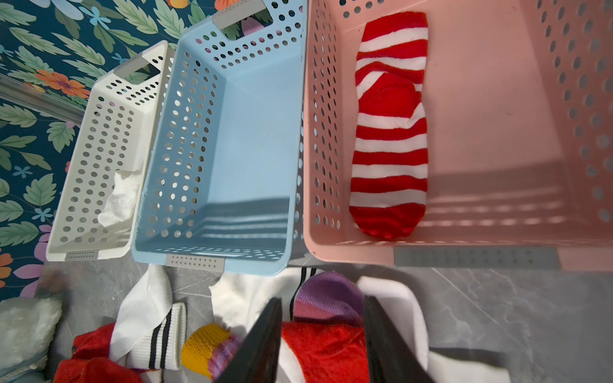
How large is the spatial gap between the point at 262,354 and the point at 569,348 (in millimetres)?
228

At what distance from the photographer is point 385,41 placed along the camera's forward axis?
0.838ft

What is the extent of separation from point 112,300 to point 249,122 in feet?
1.214

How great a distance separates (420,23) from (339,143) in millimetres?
153

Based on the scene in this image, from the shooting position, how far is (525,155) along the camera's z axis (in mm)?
189

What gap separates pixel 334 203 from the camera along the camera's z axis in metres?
0.216

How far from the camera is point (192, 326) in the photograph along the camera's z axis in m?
0.288

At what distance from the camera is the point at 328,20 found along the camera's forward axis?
0.850 ft

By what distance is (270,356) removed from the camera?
7.8 cm

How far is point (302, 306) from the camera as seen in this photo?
189 mm

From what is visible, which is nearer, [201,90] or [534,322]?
[534,322]

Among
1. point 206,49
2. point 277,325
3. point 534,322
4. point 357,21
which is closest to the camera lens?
point 277,325

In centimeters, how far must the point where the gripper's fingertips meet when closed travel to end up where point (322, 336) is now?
9.9

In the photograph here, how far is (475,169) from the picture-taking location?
201mm

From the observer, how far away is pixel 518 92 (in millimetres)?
202

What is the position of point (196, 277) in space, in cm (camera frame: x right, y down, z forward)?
(-17.0, 12.2, 30.5)

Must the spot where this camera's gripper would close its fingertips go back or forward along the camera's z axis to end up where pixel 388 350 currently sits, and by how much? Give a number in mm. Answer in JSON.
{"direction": "back", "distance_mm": 30}

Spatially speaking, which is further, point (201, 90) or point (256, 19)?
point (201, 90)

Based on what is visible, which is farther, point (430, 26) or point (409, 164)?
point (430, 26)

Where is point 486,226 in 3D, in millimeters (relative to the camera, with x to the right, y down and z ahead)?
(148, 33, 187)

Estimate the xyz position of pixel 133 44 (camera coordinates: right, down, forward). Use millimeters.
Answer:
(-349, -253, 408)

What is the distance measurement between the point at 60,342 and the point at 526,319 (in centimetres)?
68.9

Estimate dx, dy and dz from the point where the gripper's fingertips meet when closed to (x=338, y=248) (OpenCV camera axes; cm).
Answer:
(1.6, -1.0, 5.7)

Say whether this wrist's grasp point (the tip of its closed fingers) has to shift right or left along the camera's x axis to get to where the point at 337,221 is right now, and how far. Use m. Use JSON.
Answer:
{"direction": "right", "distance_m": 0.022}

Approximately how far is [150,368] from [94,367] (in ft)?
0.219

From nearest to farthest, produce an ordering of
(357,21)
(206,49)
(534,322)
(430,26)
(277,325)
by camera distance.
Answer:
(277,325)
(534,322)
(430,26)
(357,21)
(206,49)

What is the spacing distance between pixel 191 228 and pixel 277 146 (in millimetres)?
163
